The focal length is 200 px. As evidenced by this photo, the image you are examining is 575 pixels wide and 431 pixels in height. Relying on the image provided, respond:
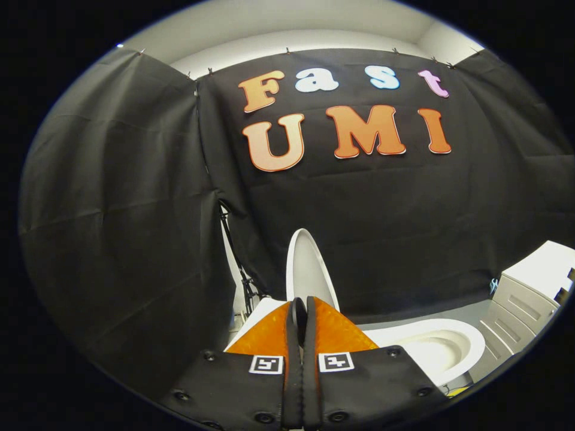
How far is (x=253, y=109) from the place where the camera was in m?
0.99

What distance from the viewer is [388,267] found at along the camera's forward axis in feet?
3.36

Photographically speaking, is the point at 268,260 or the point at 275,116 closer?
the point at 275,116

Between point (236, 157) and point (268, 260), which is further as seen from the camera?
point (268, 260)

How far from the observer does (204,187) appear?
3.416ft

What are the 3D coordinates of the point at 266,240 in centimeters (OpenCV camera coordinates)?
(-13.8, 18.3, 125.3)

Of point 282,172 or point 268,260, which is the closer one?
point 282,172

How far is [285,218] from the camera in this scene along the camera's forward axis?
111.3 cm

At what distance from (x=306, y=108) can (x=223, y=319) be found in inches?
60.26

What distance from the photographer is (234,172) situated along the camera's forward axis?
112.2cm

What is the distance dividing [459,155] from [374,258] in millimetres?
925

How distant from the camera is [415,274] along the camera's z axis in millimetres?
989

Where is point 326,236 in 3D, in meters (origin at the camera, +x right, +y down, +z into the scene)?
(0.218, 0.131, 1.070)

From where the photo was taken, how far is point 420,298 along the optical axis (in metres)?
1.01

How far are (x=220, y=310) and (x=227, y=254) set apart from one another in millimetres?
419

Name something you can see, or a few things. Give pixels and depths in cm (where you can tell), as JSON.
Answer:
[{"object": "white toilet lid", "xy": [308, 266]}, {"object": "dark stand leg", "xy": [239, 263], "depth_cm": 128.9}]

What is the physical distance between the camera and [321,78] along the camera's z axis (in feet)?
2.90

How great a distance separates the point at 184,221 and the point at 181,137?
1.665 feet
